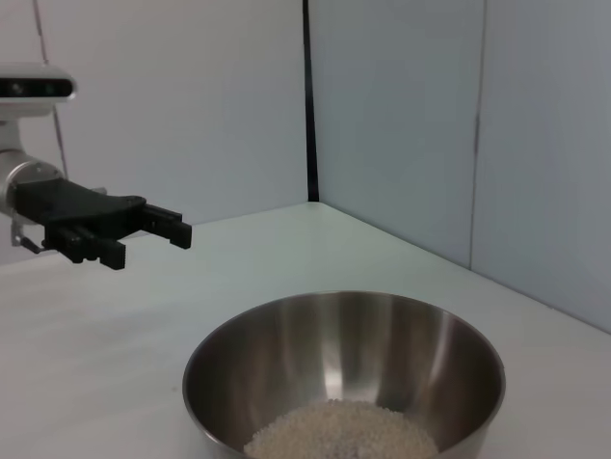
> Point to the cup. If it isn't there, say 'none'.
none
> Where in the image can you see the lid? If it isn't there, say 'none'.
none
